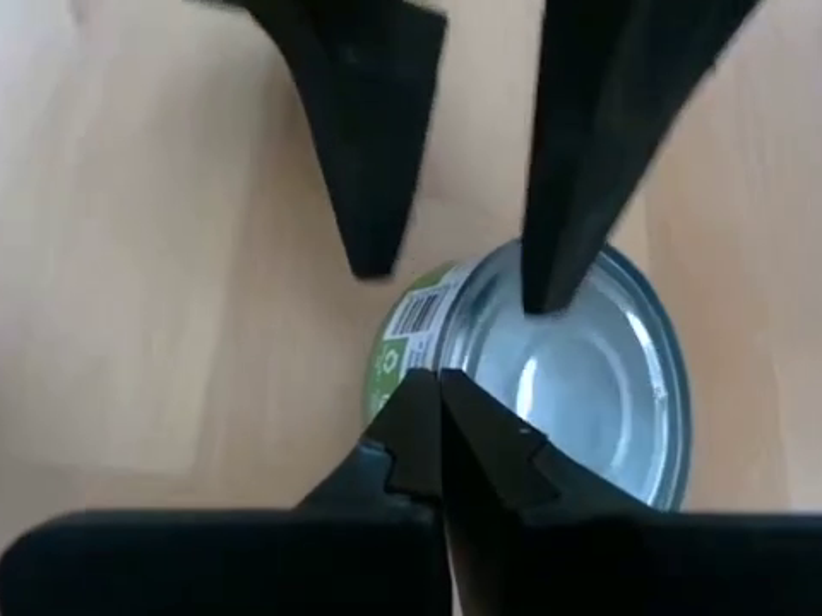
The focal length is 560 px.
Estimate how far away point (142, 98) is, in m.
0.180
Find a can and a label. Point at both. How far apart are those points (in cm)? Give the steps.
Can: at (579, 367), depth ≈ 13.4 cm
Label: at (434, 302), depth ≈ 12.8 cm
Gap in the image plane ≈ 3.9 cm
Depth gap = 13.4 - 12.8 = 0.6 cm
Straight-line distance = √(gap in the image plane² + depth gap²) = √(3.9² + 0.6²) = 3.9 cm
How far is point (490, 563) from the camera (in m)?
0.073
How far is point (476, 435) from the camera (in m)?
0.077
